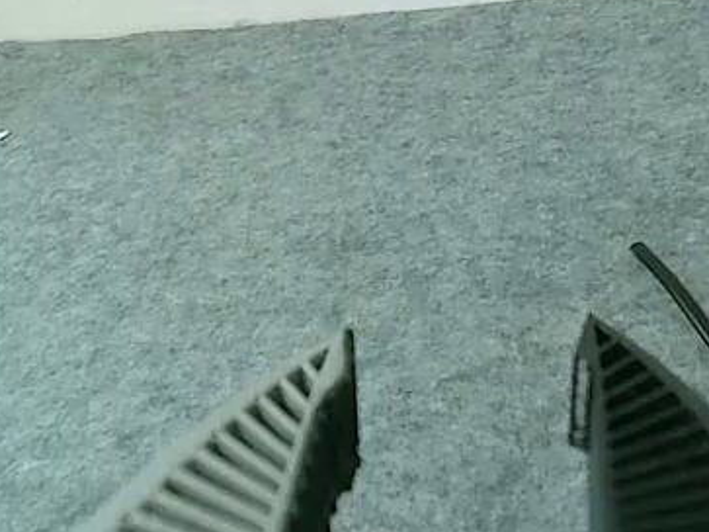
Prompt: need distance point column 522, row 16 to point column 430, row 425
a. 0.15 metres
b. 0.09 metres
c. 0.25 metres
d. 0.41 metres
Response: c.

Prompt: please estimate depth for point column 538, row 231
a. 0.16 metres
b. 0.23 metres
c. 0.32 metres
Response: c.

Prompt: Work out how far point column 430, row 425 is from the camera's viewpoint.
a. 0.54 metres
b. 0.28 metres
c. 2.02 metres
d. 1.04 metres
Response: b.

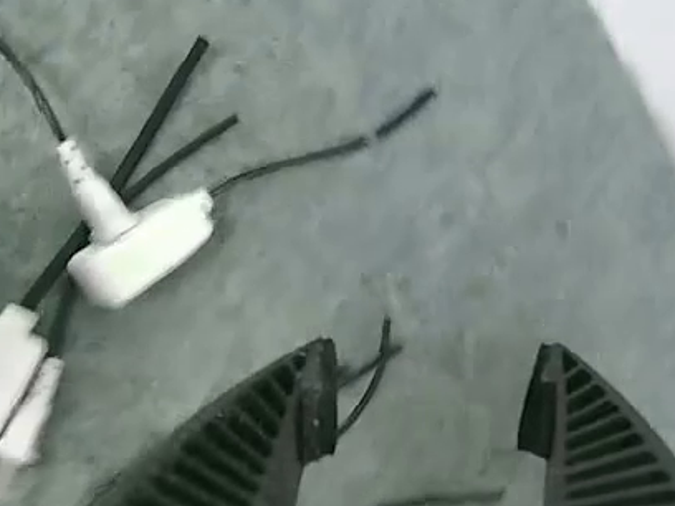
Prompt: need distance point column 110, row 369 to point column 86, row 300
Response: 0.03 metres.

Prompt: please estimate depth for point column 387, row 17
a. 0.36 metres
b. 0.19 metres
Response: a.

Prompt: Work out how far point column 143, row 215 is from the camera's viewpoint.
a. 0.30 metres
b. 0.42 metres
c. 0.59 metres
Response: a.

